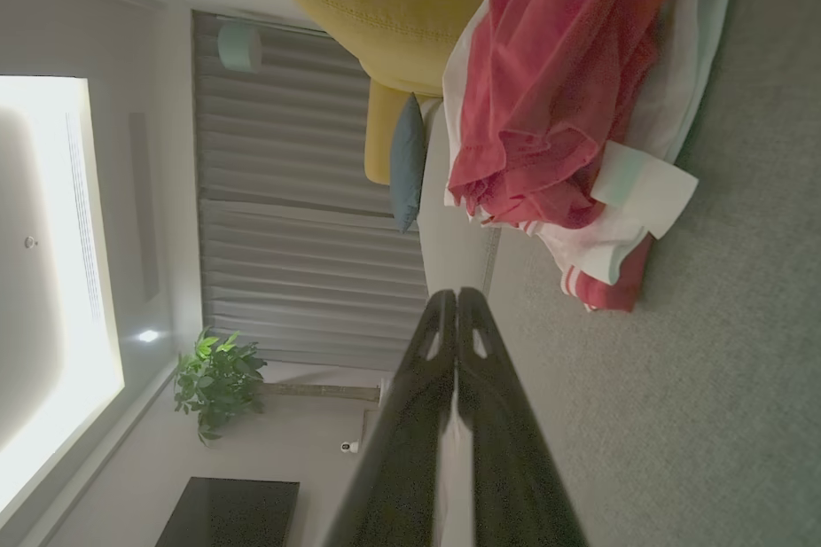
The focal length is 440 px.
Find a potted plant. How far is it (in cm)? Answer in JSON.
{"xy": [217, 378], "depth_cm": 342.4}
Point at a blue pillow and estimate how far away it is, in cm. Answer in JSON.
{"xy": [406, 152], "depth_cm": 177.0}
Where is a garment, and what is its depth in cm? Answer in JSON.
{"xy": [564, 48], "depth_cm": 15.7}
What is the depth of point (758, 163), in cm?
14.3
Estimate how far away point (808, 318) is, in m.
0.125
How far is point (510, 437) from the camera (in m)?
0.066
